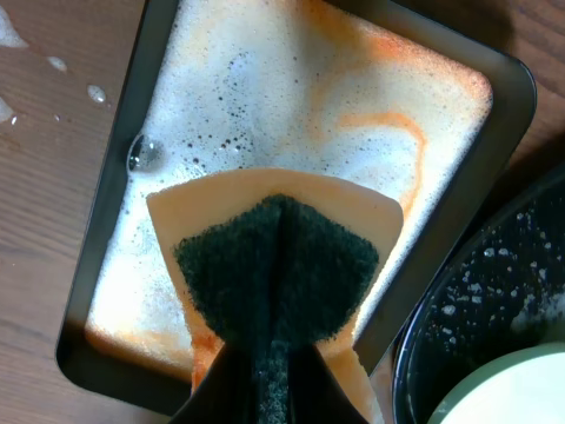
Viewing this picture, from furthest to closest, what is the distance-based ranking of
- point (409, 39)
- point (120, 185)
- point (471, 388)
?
point (471, 388)
point (120, 185)
point (409, 39)

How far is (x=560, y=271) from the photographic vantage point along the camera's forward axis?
0.256m

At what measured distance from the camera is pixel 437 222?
23.7 cm

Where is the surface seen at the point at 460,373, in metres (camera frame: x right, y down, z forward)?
(0.131, 0.119, 0.283)

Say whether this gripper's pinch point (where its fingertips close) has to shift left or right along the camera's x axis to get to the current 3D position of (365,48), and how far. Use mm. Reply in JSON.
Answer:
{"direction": "right", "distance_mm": 48}

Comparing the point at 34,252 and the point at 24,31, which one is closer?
the point at 24,31

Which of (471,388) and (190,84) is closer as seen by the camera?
(190,84)

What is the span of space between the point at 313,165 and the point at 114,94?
0.402 ft

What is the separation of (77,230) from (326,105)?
17.7 cm

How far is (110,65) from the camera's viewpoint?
212mm

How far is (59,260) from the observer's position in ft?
0.827

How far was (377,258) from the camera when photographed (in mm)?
93

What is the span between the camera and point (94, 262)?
0.246 meters

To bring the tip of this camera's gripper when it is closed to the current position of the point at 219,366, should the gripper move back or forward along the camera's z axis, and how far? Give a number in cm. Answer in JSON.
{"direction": "back", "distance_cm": 2.5}

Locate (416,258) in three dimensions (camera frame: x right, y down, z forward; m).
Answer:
(0.084, 0.029, 0.244)

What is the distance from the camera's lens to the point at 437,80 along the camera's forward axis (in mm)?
210

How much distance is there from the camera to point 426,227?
0.783 feet

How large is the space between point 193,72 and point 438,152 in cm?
14.5

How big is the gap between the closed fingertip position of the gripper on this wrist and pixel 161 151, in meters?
0.156

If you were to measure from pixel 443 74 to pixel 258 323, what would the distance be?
0.606ft

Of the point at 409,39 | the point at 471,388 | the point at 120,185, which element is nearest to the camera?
the point at 409,39

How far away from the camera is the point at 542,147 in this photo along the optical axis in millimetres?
232

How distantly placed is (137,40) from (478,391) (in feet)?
1.002

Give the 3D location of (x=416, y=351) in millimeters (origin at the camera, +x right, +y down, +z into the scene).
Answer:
(95, 99, 275)

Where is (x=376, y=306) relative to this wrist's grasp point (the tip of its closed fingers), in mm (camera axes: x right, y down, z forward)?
(67, 30, 163)

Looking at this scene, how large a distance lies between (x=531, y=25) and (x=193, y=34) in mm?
181

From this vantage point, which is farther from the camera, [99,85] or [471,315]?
[471,315]
